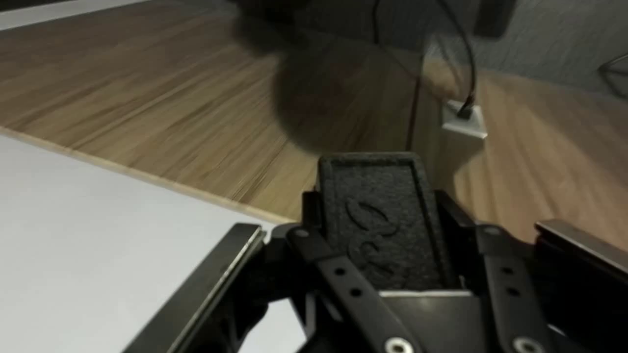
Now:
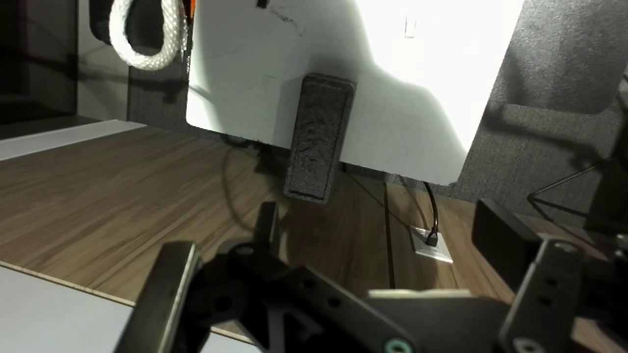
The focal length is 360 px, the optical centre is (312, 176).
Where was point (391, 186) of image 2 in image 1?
[429, 59]
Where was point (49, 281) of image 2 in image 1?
[29, 142]
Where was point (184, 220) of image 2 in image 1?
[182, 88]
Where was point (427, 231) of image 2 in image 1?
[461, 103]
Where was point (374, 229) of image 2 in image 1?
[398, 101]
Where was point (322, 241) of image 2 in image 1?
[333, 112]
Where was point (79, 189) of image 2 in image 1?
[74, 57]
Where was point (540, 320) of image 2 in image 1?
on the gripper
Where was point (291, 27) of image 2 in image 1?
out of view
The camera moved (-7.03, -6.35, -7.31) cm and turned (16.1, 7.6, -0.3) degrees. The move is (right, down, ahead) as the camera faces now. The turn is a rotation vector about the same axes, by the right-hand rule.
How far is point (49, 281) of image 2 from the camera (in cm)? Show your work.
Same point in image 1: (29, 142)
Lens distortion: small
Without the rotation = (29, 142) rotated by (-16.1, -7.6, 0.3) degrees = (-63, 245)
Shift in x = -63 − 49 = -112 px
Pixels from centre = -63 − 312 = -375 px
Depth = (focal length × move right − pixels from centre × move ahead) ÷ shift = (360 × (-7.03) − (-375) × (-7.31)) ÷ (-112) = (-2530.8 − 2741.25) ÷ (-112) = -5272.05 ÷ (-112) = 47.1 cm
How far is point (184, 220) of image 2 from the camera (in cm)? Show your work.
Same point in image 1: (182, 88)
Lens distortion: small
Without the rotation = (182, 88) rotated by (-16.1, -7.6, 0.3) degrees = (130, 188)
Shift in x = 130 − 184 = -54 px
Pixels from centre = 130 − 312 = -182 px
Depth = (focal length × move right − pixels from centre × move ahead) ÷ shift = (360 × (-7.03) − (-182) × (-7.31)) ÷ (-54) = (-2530.8 − 1330.42) ÷ (-54) = -3861.22 ÷ (-54) = 71.5 cm
